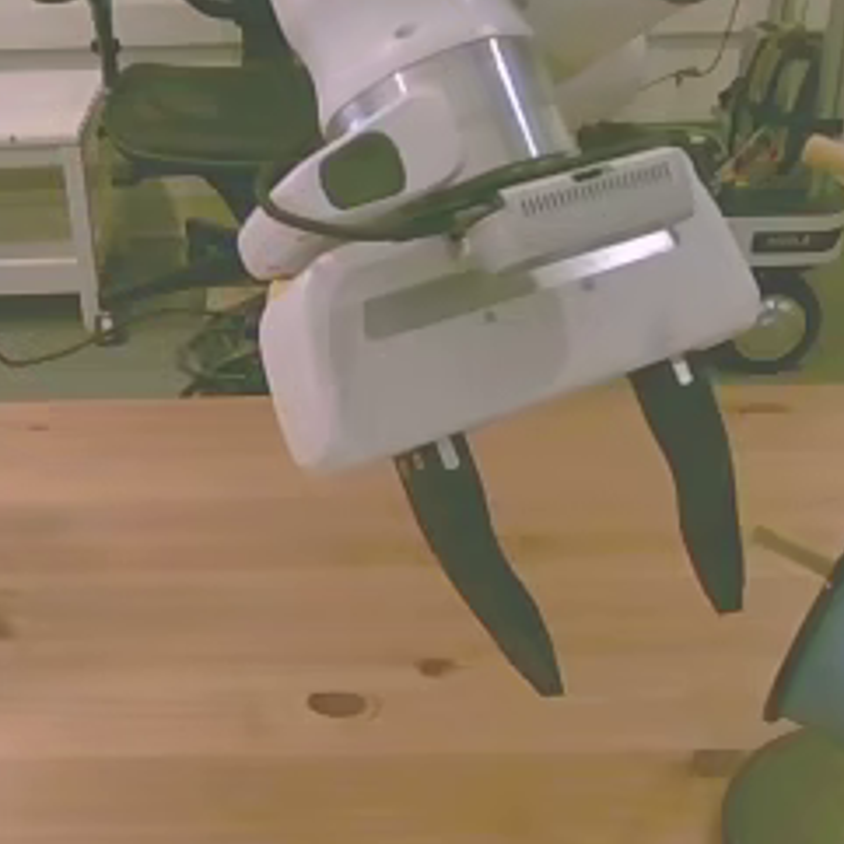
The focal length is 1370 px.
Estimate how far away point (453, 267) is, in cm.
49.8
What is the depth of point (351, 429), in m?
0.470
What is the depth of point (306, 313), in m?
0.467
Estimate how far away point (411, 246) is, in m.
0.486
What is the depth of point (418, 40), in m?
0.484
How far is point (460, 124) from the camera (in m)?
0.480
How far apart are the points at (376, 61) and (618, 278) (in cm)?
12.2
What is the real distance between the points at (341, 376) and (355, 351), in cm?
1.1
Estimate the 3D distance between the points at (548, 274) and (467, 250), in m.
0.033
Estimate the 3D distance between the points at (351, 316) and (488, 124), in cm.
8.3
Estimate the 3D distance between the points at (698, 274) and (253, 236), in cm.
17.4
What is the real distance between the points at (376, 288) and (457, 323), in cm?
3.2
